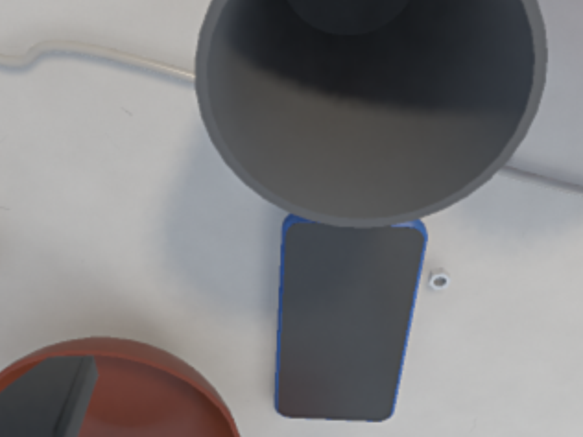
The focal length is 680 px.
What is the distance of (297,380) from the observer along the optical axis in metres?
0.38

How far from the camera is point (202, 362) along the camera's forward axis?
0.38 meters

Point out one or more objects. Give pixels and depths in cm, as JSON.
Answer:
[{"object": "bowl", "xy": [139, 434], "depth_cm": 41.2}, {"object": "nut", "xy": [440, 283], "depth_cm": 34.0}, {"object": "phone", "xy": [344, 318], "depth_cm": 34.8}, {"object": "cup", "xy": [369, 59], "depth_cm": 24.9}]

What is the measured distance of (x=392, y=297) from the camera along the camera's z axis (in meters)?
0.34

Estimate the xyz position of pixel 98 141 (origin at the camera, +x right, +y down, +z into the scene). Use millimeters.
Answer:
(-85, -34, 301)

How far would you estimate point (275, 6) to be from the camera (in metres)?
0.24

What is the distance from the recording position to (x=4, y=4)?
266mm

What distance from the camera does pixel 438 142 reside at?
0.20 metres

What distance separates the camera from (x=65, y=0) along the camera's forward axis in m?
0.27

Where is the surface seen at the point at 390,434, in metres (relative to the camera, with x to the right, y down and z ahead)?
(0.059, 0.130, 0.413)

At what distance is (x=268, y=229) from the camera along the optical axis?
1.072 feet
